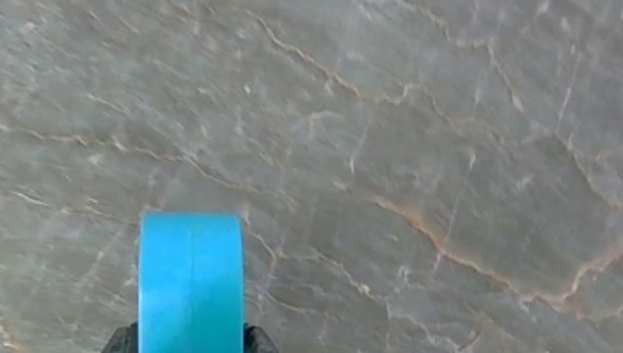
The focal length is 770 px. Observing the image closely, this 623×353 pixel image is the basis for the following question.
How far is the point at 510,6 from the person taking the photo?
0.29 metres

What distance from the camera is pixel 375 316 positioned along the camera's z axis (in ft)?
0.85

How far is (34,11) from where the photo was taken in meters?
0.24

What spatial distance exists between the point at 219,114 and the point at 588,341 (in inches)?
6.01

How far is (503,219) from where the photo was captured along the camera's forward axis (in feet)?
0.91

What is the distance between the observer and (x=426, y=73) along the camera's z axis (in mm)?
276

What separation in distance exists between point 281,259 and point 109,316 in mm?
59

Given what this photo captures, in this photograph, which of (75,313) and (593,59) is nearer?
(75,313)

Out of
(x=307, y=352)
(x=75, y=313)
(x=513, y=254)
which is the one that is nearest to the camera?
(x=75, y=313)

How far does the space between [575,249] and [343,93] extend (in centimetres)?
10.0

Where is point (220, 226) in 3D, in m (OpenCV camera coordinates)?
(-0.015, 0.008, 0.124)

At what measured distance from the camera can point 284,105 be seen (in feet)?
0.85

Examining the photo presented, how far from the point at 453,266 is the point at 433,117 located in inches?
2.03

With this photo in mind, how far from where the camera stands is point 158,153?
0.804 ft

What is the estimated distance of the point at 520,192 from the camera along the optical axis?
0.28 m

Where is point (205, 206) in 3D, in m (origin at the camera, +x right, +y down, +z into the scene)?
(-0.035, 0.010, 0.247)

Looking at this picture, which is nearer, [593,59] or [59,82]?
[59,82]

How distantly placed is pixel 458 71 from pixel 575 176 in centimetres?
5.7

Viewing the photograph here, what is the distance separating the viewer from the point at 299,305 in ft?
0.83

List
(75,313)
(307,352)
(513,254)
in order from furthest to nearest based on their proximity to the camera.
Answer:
(513,254)
(307,352)
(75,313)

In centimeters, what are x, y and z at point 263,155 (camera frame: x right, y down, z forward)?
(-1.6, -0.7, 25.5)

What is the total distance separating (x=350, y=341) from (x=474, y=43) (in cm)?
11.2
